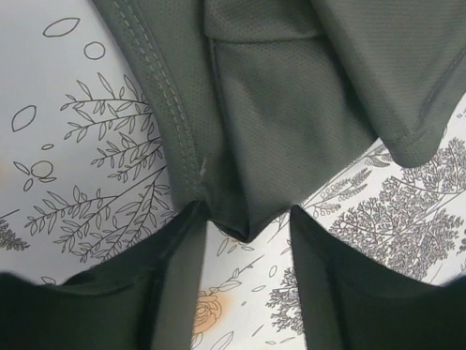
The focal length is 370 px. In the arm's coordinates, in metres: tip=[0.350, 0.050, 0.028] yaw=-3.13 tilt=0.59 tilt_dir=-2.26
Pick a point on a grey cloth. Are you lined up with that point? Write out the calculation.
Grey cloth: at (278, 53)
Going straight down, the gripper lands at: (245, 211)
Gap right in the picture ≈ 0.011 m
Gap up in the picture ≈ 0.062 m
Picture right, in the arm's axes = (cos(yaw), sin(yaw)) = (cos(-3.13), sin(-3.13)) = (-1.000, -0.012)
Picture up, in the arm's axes = (-sin(yaw), cos(yaw)) = (0.012, -1.000)
Move = gap right × picture right + gap up × picture up = 0.011 × (-1.000, -0.012) + 0.062 × (0.012, -1.000) = (-0.010, -0.062) m
Goal = tip + move = (0.350, 0.050) + (-0.010, -0.062) = (0.340, -0.012) m
Distance to move = √((-0.010)² + (-0.062)²) = 0.063 m
Lined up (within 0.02 m)? 0.063 ≥ 0.02, so no
